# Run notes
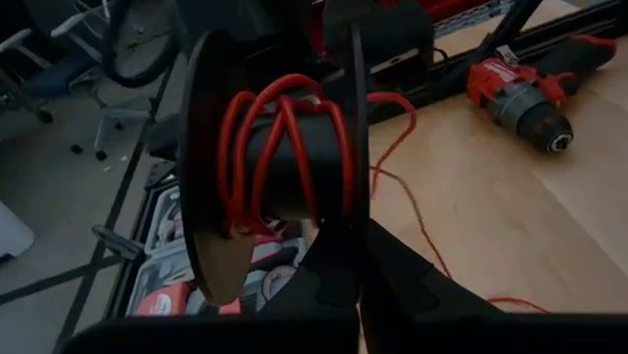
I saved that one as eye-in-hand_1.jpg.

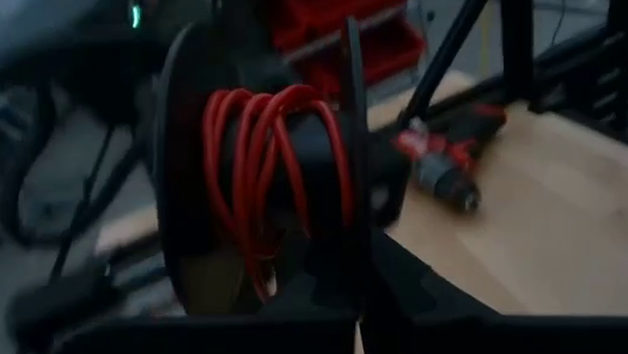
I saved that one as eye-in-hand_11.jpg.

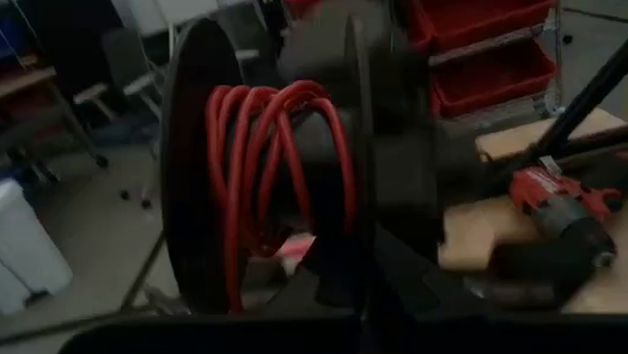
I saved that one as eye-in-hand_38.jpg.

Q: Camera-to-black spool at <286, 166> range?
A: 9.9cm
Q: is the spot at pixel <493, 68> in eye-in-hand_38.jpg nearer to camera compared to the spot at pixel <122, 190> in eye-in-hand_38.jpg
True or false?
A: true
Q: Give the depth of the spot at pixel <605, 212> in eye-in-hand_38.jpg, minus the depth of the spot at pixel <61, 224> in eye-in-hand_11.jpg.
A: -217.0cm
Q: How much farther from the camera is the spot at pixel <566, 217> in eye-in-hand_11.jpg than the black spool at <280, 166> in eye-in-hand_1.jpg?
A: 30.3cm
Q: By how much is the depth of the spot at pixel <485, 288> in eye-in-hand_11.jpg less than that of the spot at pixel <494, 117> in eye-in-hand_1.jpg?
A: 7.1cm
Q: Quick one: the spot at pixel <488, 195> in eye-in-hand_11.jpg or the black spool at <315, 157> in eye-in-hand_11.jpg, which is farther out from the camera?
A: the spot at pixel <488, 195> in eye-in-hand_11.jpg
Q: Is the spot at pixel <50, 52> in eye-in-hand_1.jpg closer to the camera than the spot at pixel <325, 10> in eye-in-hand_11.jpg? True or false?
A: false
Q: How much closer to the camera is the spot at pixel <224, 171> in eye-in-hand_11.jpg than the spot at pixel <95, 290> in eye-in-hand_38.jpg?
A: 203.6cm
